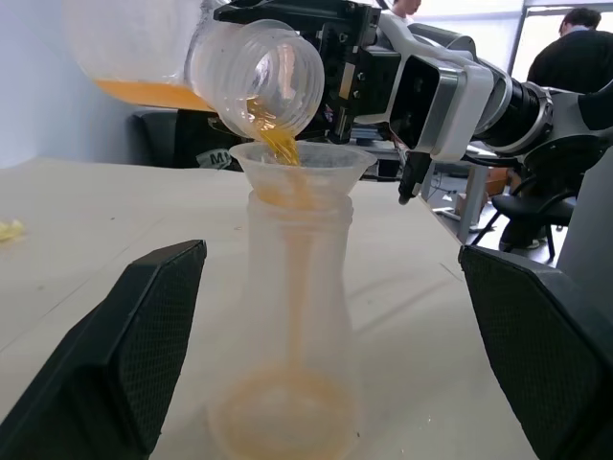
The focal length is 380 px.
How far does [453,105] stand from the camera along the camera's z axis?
0.177 meters

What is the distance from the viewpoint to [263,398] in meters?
0.218

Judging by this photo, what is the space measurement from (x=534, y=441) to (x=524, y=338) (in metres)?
0.019

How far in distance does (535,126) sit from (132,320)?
0.336 metres

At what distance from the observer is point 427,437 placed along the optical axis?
0.653ft

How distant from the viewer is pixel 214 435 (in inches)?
7.57

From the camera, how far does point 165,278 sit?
74 mm

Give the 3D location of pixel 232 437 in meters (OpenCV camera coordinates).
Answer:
(-0.037, 0.106, 0.192)

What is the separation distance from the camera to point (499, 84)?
0.894 ft

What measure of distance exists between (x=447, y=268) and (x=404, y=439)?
240 millimetres

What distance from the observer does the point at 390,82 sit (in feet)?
0.638

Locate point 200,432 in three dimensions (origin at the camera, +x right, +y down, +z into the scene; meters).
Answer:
(-0.054, 0.104, 0.194)

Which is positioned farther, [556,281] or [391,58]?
[391,58]

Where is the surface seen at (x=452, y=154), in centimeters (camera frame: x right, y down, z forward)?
(7.2, -3.7, 18.5)

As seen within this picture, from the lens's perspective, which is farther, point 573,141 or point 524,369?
point 573,141

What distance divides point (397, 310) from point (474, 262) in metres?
0.234

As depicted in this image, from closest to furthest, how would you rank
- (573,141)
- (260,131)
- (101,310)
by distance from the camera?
1. (101,310)
2. (260,131)
3. (573,141)

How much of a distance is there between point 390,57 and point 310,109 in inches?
2.11

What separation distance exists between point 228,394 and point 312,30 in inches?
7.90

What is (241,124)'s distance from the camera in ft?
0.530

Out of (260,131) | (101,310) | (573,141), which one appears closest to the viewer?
(101,310)

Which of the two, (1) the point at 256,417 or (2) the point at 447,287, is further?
(2) the point at 447,287

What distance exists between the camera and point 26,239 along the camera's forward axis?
1.389ft
